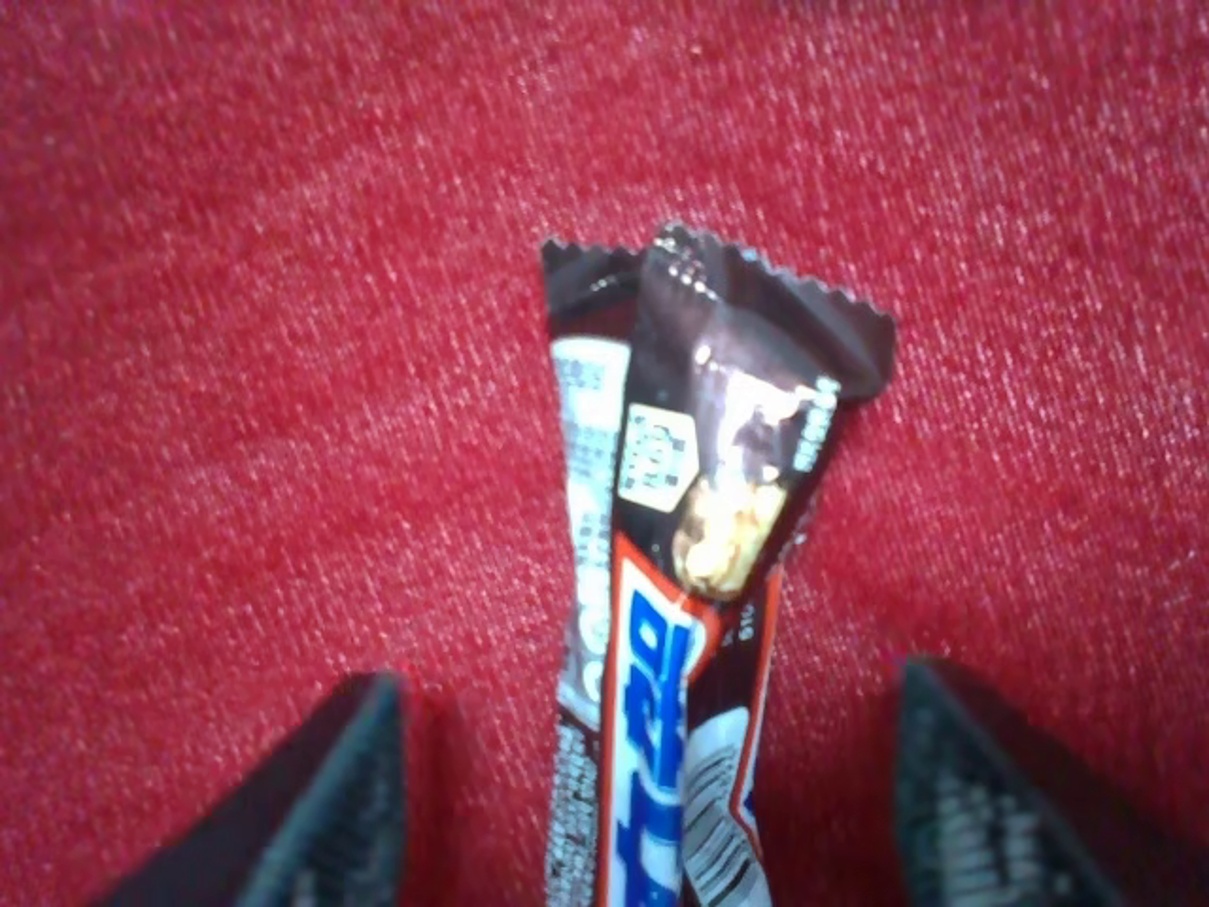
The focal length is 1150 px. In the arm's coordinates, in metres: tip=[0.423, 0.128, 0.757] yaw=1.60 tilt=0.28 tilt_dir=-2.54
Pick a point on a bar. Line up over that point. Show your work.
Bar: pixel (692, 626)
Going straight down, the gripper lands at: (632, 740)
Gap right in the picture: about 0.005 m
Gap up in the picture: about 0.014 m
Picture right, in the arm's axes = (cos(yaw), sin(yaw)) = (cos(1.60), sin(1.60)) = (-0.029, 1.000)
Picture up, in the arm's axes = (-sin(yaw), cos(yaw)) = (-1.000, -0.029)
Move = gap right * picture right + gap up * picture up = 0.005 * (-0.029, 1.000) + 0.014 * (-1.000, -0.029) = (-0.014, 0.005) m
Target = tip + move = (0.423, 0.128) + (-0.014, 0.005) = (0.409, 0.133) m
Distance to move = sqrt((-0.014)^2 + 0.005^2) = 0.015 m
Lined up before moving (within 0.02 m)? 0.015 < 0.02, so yes
